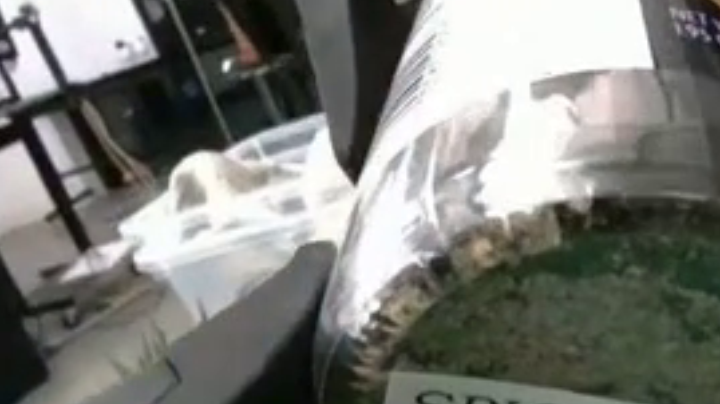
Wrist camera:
From where the camera sits, does point (421, 161) lie nearer than point (95, 351)? (yes/no)
Yes
Report the depth value at point (343, 204).
0.53 metres
Give me the range from the camera to point (62, 311).
4.26 metres
what depth is point (54, 33) at
4.59 metres
is point (60, 132) further away than 7 metres from cam
(yes/no)
No
Please report the distance between the lens and point (1, 30).
4.34 metres
